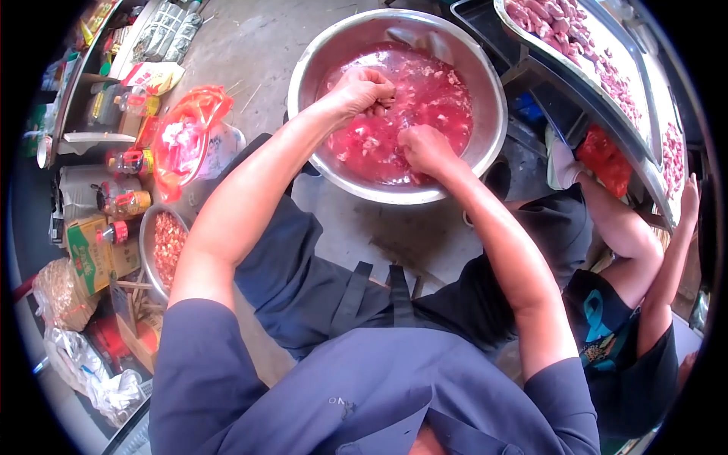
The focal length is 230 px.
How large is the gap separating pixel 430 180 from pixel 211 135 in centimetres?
56.9

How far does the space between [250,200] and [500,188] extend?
713mm

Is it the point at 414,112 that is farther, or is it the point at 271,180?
the point at 414,112

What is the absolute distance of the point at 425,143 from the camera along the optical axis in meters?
0.335

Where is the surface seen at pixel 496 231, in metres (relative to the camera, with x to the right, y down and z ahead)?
(0.174, -0.003, 0.266)

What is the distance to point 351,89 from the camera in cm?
25.5

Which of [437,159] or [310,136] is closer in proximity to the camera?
[310,136]

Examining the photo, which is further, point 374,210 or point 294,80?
point 374,210

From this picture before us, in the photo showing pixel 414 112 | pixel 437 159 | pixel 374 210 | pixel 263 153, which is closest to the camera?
pixel 263 153

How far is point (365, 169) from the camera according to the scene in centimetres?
41.2

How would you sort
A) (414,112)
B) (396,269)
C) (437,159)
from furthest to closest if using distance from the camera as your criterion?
(396,269), (414,112), (437,159)

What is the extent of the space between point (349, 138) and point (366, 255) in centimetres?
43.5

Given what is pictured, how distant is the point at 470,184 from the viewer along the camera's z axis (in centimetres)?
29.6

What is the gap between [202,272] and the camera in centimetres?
18.6

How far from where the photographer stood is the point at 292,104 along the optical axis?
0.348 meters

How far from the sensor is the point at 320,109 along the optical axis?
0.248 meters

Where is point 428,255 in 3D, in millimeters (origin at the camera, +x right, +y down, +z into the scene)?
(209, 70, 724)

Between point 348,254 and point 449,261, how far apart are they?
0.341 metres

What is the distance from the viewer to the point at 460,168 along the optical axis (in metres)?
0.308

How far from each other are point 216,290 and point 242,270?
0.354 ft

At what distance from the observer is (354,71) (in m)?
0.264

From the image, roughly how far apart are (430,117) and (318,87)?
0.225 metres

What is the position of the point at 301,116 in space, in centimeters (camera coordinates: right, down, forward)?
(-7.2, -13.7, 24.3)
